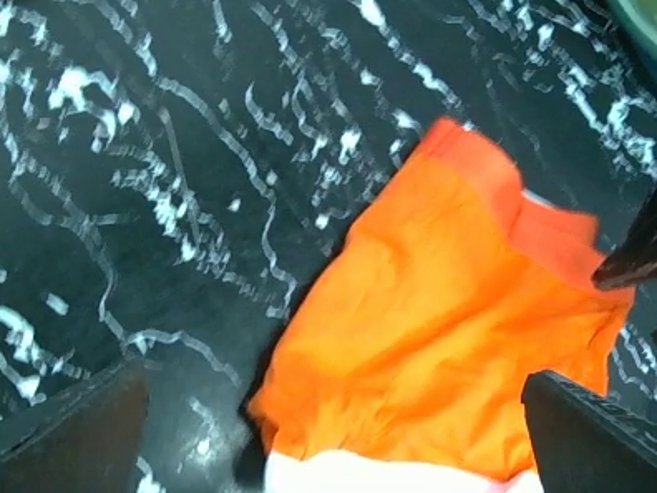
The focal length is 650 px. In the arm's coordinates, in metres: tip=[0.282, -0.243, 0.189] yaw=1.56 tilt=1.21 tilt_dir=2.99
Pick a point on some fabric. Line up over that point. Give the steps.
Fabric: pixel (457, 292)
Going straight down, the gripper lands at: (213, 452)
Error right in the image: about 0.118 m
Error up in the image: about 0.086 m
Image right, in the arm's axes = (cos(yaw), sin(yaw)) = (cos(1.56), sin(1.56)) = (0.011, 1.000)
Image up, in the arm's axes = (-sin(yaw), cos(yaw)) = (-1.000, 0.011)
Move = error right * image right + error up * image up = 0.118 * (0.011, 1.000) + 0.086 * (-1.000, 0.011) = (-0.085, 0.119) m
Goal = tip + move = (0.282, -0.243) + (-0.085, 0.119) = (0.197, -0.124) m
Distance to move = sqrt((-0.085)^2 + 0.119^2) = 0.146 m
Lined up before the move (within 0.02 m)? 0.146 >= 0.02, so no
